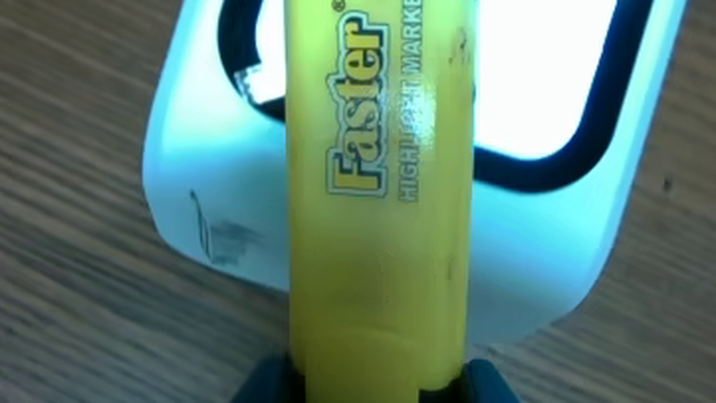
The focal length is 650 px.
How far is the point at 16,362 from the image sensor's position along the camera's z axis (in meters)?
0.16

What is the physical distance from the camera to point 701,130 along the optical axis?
19.3cm

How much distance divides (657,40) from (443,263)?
0.06 metres

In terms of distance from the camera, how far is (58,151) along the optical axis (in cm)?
17.1

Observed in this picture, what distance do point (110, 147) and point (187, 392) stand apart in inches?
2.60

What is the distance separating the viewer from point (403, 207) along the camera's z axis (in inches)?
3.09

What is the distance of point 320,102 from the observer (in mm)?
78

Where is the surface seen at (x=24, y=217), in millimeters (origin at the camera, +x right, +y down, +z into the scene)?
(-84, 4, 167)

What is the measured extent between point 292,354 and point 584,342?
0.366 feet

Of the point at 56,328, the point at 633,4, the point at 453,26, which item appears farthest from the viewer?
the point at 56,328

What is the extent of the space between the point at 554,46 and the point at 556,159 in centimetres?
2.0

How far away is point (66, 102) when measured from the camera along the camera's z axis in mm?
174

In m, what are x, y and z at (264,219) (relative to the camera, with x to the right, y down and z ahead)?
(-0.017, 0.003, 0.118)

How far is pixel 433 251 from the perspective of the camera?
79 millimetres

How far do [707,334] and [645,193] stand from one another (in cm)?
4.3

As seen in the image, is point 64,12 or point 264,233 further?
point 64,12

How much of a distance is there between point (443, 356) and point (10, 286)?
125 millimetres

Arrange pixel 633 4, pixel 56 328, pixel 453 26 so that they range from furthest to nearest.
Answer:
pixel 56 328, pixel 633 4, pixel 453 26

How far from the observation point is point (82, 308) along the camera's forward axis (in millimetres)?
164

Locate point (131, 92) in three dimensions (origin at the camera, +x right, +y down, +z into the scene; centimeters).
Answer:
(-6.1, -3.0, 17.7)

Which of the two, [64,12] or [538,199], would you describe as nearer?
[538,199]

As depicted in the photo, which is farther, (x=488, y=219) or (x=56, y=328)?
(x=56, y=328)

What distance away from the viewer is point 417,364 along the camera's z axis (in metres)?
0.08
